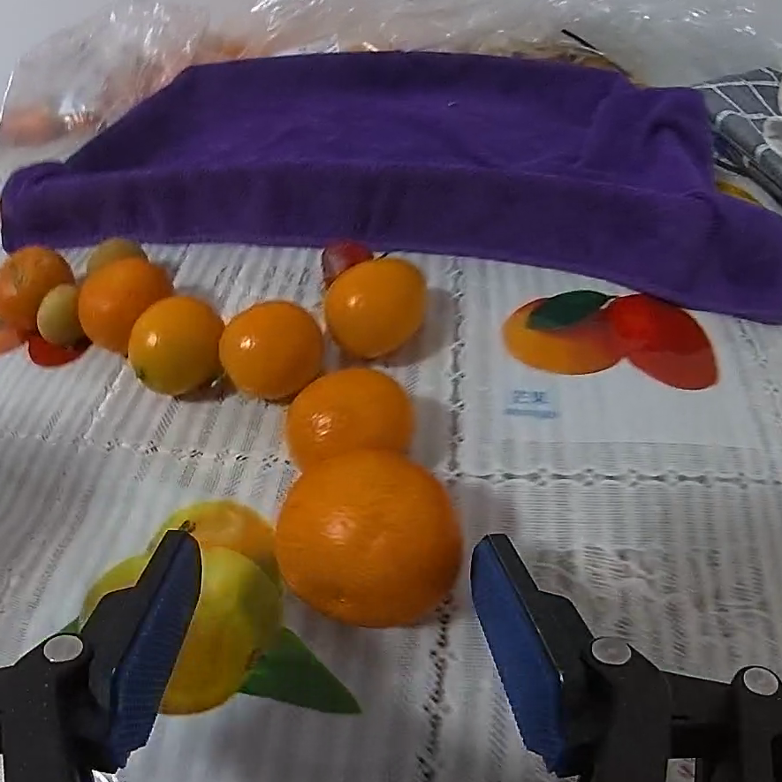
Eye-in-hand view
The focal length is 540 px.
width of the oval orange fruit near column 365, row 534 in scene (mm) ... 41
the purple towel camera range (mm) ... 320
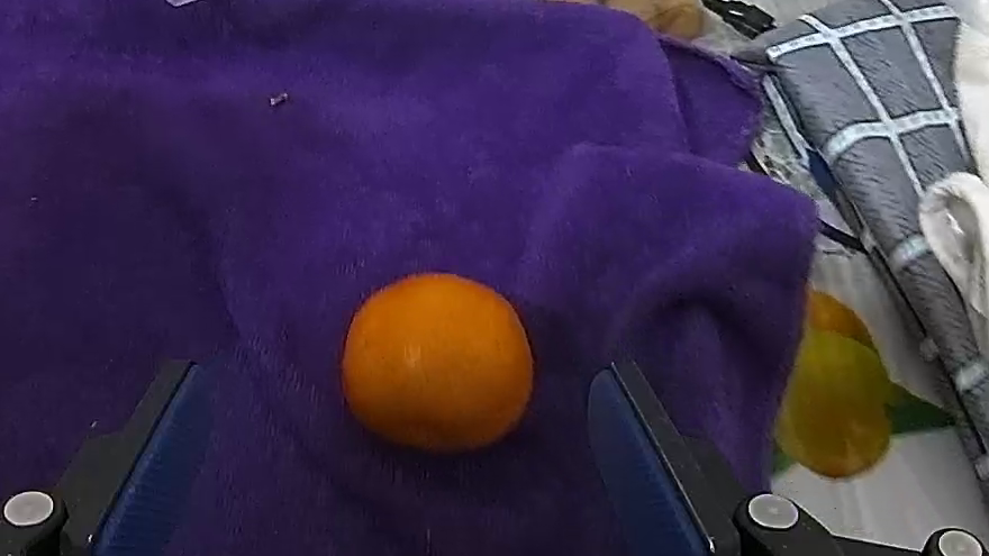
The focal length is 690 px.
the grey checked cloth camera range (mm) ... 201
